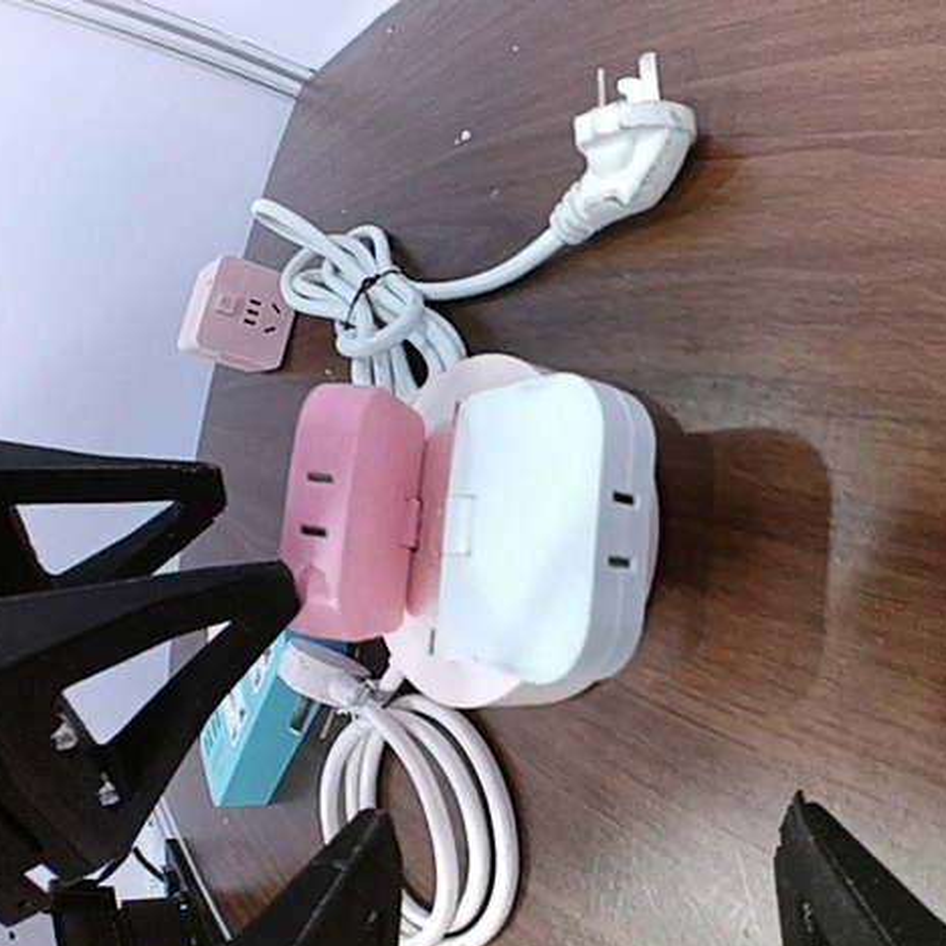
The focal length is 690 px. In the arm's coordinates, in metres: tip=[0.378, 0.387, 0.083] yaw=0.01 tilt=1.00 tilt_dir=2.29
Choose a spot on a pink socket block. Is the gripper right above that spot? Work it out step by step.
Pink socket block: pixel (237, 324)
Spot straight below the gripper: (801, 782)
Offset right in the picture ≈ -0.307 m
Offset up in the picture ≈ 0.225 m
Picture right, in the arm's axes = (cos(yaw), sin(yaw)) = (cos(0.01), sin(0.01)) = (1.000, 0.010)
Picture up, in the arm's axes = (-sin(yaw), cos(yaw)) = (-0.010, 1.000)
Move = offset right × picture right + offset up × picture up = -0.307 × (1.000, 0.010) + 0.225 × (-0.010, 1.000) = (-0.309, 0.222) m
New position = tip + move = (0.378, 0.387) + (-0.309, 0.222) = (0.069, 0.609) m
Length of the move = √((-0.309)² + 0.222²) = 0.380 m
Lined up (within 0.02 m)? 0.380 ≥ 0.02, so no
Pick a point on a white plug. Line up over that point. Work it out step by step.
White plug: pixel (633, 140)
Spot straight below the gripper: (801, 782)
Offset right in the picture ≈ -0.014 m
Offset up in the picture ≈ 0.164 m
Picture right, in the arm's axes = (cos(yaw), sin(yaw)) = (cos(0.01), sin(0.01)) = (1.000, 0.010)
Picture up, in the arm's axes = (-sin(yaw), cos(yaw)) = (-0.010, 1.000)
Move = offset right × picture right + offset up × picture up = -0.014 × (1.000, 0.010) + 0.164 × (-0.010, 1.000) = (-0.016, 0.164) m
New position = tip + move = (0.378, 0.387) + (-0.016, 0.164) = (0.362, 0.551) m
Length of the move = √((-0.016)² + 0.164²) = 0.165 m
Lined up before moving (within 0.02 m)? 0.165 ≥ 0.02, so no
